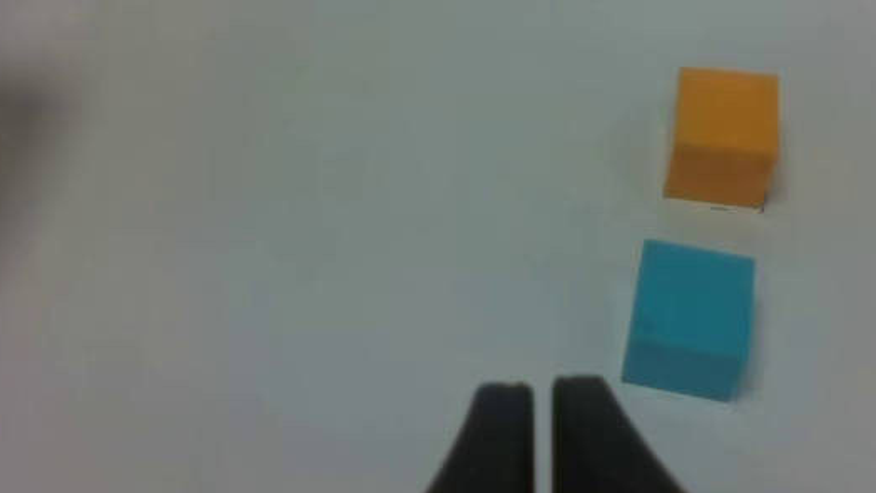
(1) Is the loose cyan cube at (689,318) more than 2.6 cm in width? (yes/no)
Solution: yes
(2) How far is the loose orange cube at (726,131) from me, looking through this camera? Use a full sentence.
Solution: The loose orange cube at (726,131) is at a depth of 396 mm.
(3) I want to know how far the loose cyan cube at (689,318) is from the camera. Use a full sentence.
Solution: The estimated depth of the loose cyan cube at (689,318) from the camera is 352 mm.
